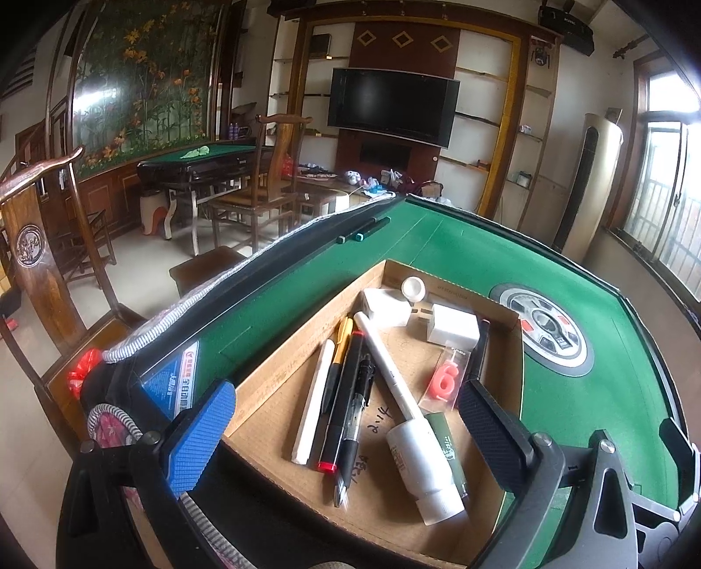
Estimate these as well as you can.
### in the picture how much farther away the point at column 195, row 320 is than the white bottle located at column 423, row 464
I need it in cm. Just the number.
11.9

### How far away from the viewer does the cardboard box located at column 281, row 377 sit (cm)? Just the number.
22.4

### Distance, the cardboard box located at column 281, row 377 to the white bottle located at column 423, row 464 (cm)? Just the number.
13.7

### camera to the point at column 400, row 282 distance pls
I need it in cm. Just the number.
36.1

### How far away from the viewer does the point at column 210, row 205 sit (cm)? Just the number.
146.7

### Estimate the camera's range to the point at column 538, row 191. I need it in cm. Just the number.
174.5

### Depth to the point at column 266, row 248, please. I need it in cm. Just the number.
39.1

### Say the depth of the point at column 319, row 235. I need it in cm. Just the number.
46.5

